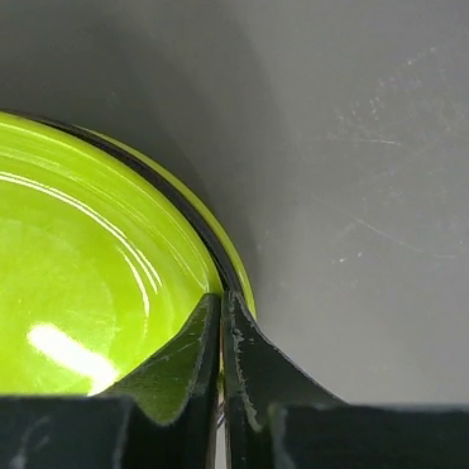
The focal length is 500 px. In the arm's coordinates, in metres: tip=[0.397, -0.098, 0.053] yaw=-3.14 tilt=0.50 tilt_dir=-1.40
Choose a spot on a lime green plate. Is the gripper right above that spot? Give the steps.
Lime green plate: at (8, 262)
Going straight down, the gripper lands at: (226, 277)
Gap right in the picture ≈ -0.074 m
Gap up in the picture ≈ 0.003 m
Picture right, in the arm's axes = (cos(yaw), sin(yaw)) = (cos(-3.14), sin(-3.14)) = (-1.000, -0.002)
Picture up, in the arm's axes = (-sin(yaw), cos(yaw)) = (0.002, -1.000)
Move = gap right * picture right + gap up * picture up = -0.074 * (-1.000, -0.002) + 0.003 * (0.002, -1.000) = (0.074, -0.003) m
Goal = tip + move = (0.397, -0.098) + (0.074, -0.003) = (0.471, -0.101) m
Length of the move = sqrt(0.074^2 + (-0.003)^2) = 0.074 m
Lined up (within 0.02 m)? 0.074 >= 0.02, so no
